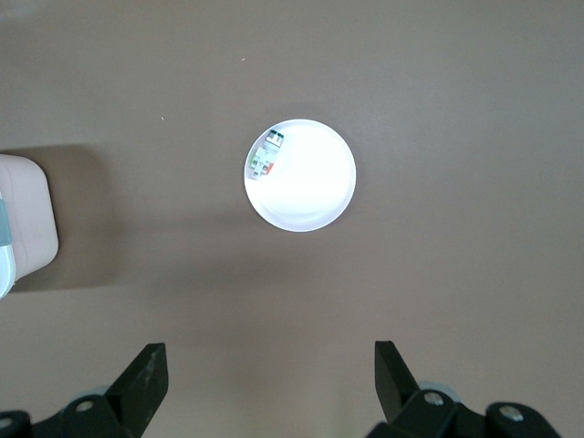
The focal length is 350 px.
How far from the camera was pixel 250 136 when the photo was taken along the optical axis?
593 mm

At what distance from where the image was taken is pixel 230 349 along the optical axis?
653mm

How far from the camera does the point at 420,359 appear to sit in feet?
2.095

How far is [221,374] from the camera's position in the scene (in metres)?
0.662

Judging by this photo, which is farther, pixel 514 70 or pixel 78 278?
pixel 78 278

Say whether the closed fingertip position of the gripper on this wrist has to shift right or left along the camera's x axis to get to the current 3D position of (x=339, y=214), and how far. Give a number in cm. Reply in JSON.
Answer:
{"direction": "right", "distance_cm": 8.9}

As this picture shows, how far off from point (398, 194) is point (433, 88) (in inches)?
7.09

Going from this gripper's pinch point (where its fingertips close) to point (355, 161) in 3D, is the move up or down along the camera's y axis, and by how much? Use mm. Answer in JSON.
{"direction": "up", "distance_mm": 157}

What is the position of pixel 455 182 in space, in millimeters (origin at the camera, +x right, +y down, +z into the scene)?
(270, -64, 588)

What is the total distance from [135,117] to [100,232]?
21.4cm

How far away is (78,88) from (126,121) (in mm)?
96

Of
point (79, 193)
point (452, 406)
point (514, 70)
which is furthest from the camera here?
point (79, 193)

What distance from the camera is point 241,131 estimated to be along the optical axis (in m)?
0.592

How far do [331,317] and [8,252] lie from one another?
1.661ft

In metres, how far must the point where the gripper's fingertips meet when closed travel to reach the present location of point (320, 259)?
0.459

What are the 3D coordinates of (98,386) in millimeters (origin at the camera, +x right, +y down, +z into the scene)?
(-380, 322, 678)

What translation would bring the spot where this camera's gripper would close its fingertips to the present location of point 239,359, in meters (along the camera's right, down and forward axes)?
(-0.091, 0.200, 0.492)

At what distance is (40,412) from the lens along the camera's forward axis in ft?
2.273

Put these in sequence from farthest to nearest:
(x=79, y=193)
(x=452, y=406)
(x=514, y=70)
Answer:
(x=79, y=193)
(x=514, y=70)
(x=452, y=406)

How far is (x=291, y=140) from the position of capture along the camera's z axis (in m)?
0.582

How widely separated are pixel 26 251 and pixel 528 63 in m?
0.836

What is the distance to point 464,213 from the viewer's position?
595mm

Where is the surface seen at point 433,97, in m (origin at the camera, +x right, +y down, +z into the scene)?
(0.226, -0.200, 0.569)

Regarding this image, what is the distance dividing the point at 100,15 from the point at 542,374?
0.984 meters

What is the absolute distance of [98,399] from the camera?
0.355 feet

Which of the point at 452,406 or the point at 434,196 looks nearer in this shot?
the point at 452,406
